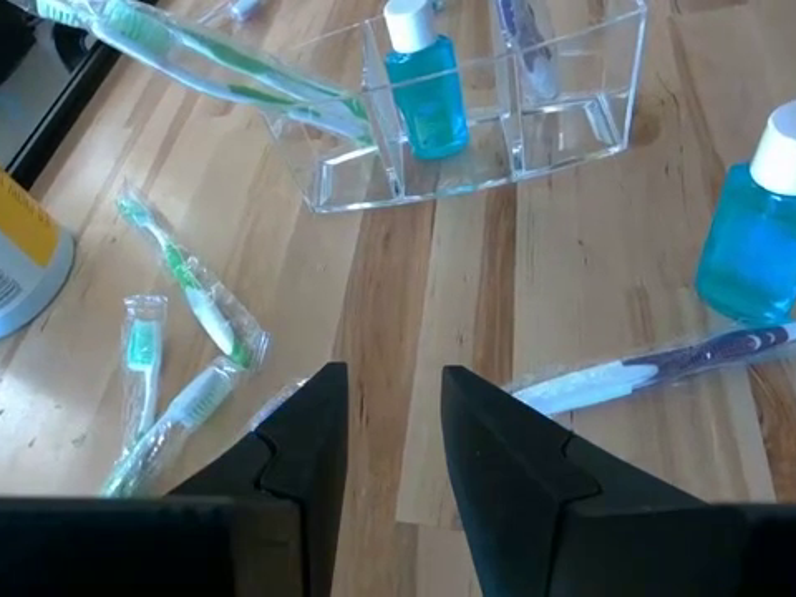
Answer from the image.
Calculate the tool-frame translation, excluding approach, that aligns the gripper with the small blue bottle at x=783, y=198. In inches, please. It's 5 in right and 1 in up.
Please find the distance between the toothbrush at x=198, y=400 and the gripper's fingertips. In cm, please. That's about 21 cm.
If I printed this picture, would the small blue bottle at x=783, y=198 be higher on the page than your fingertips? Yes.
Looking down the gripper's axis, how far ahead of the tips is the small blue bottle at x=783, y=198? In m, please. Still 0.08 m.
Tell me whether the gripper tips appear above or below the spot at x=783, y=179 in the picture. In the picture, the gripper tips are below the spot at x=783, y=179.
